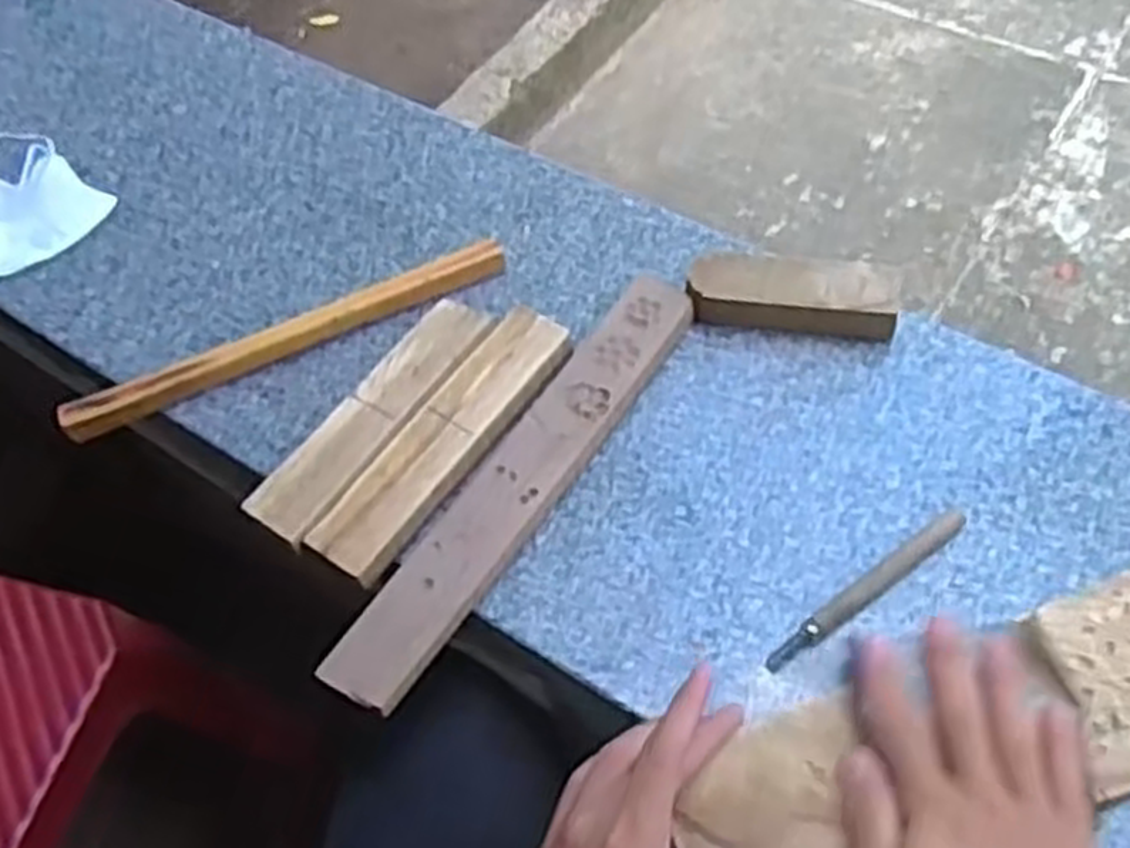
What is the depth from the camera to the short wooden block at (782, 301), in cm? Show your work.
Opposite edges: (687, 284), (899, 304)
True size across the line of sight ≈ 12.9 cm
Size in pixels = √((899 - 687)² + (304 - 284)²) = 213 px
Focal length ≈ 1130 px
Distance = focal length × true size / size in pixels = 1130 × 12.9 / 213 = 68.4 cm
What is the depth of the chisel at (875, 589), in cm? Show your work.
Opposite edges: (765, 668), (963, 513)
True size across the line of sight ≈ 13.0 cm
Size in pixels = √((963 - 765)² + (668 - 513)²) = 251 px
Distance = focal length × true size / size in pixels = 1130 × 13.0 / 251 = 58.5 cm
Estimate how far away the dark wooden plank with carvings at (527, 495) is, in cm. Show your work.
Opposite edges: (676, 287), (347, 698)
True size across the line of sight ≈ 29.4 cm
Size in pixels = √((676 - 347)² + (698 - 287)²) = 526 px
Distance = focal length × true size / size in pixels = 1130 × 29.4 / 526 = 63.2 cm
